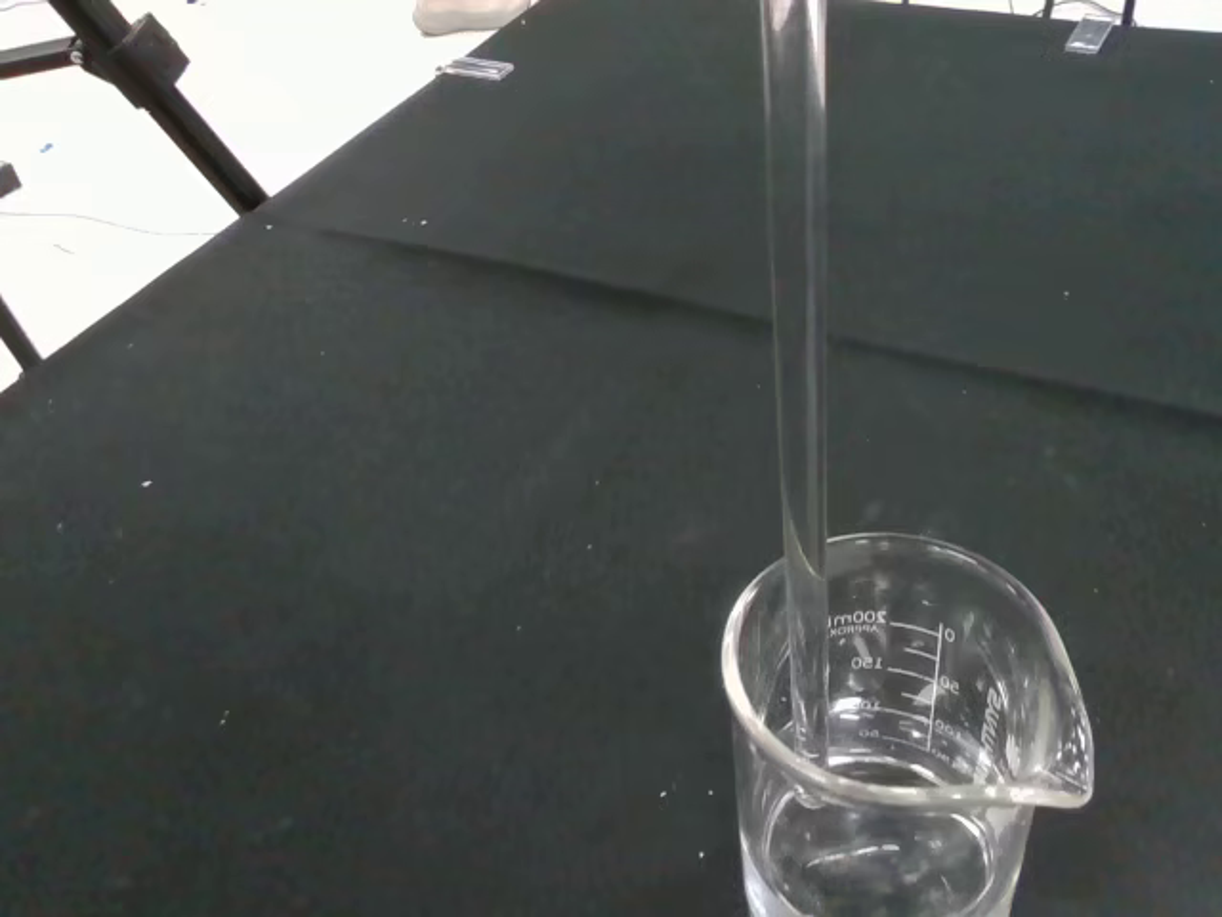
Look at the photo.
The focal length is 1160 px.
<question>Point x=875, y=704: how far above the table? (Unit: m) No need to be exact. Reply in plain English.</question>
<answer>Measured up from the table, point x=875, y=704 is at 0.05 meters.</answer>
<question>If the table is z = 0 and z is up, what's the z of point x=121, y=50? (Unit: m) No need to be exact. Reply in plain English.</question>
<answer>Measured up from the table, point x=121, y=50 is at 0.08 meters.</answer>
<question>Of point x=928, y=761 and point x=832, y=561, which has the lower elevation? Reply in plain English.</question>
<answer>Of point x=928, y=761 and point x=832, y=561, point x=928, y=761 is lower.</answer>
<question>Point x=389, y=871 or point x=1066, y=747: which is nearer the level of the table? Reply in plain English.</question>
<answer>Of point x=389, y=871 and point x=1066, y=747, point x=389, y=871 is lower.</answer>
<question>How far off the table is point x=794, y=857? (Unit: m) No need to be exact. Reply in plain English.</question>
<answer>Relative to the table, the height of point x=794, y=857 is 0.04 meters.</answer>
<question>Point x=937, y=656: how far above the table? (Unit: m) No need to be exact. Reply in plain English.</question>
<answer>Relative to the table, the height of point x=937, y=656 is 0.07 meters.</answer>
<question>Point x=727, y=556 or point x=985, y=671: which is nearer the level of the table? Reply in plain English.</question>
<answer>The one that's lower is point x=727, y=556.</answer>
